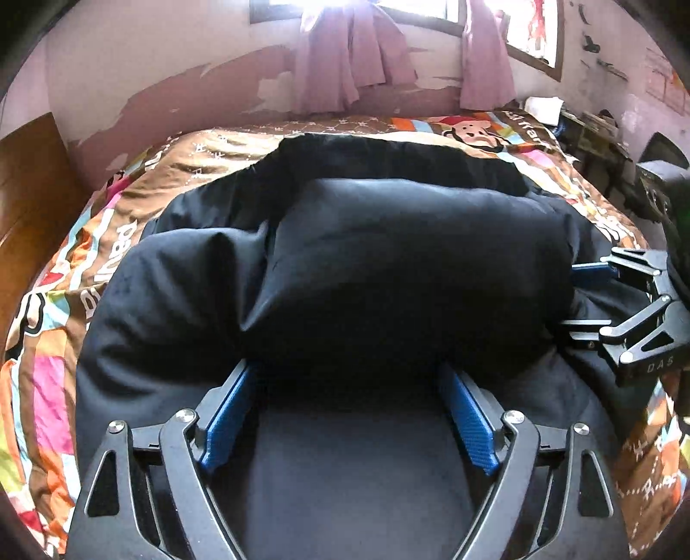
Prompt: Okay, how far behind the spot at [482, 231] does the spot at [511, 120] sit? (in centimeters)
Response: Estimated 75 cm.

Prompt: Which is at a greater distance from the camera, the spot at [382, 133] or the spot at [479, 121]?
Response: Probably the spot at [479, 121].

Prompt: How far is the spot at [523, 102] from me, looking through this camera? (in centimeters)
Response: Looks like 93 cm.

